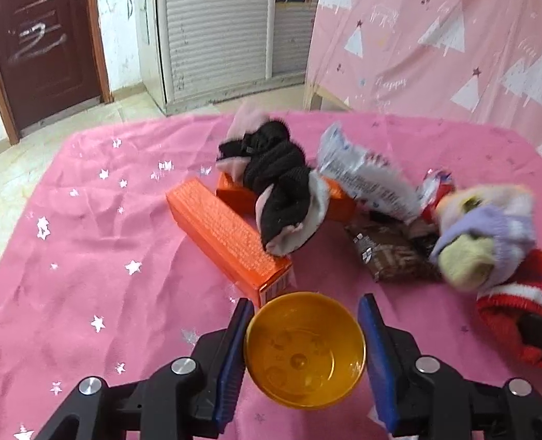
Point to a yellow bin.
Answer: No yellow bin in view, so I can't say.
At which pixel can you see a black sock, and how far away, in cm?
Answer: (279, 191), 16.4 centimeters
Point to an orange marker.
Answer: I can't answer that: there isn't an orange marker in the photo.
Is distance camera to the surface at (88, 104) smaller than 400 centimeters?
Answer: Yes.
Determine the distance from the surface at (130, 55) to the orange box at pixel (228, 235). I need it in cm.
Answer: Straight line: 242.8 centimeters.
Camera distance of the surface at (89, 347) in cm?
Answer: The surface at (89, 347) sits about 14.4 centimeters away.
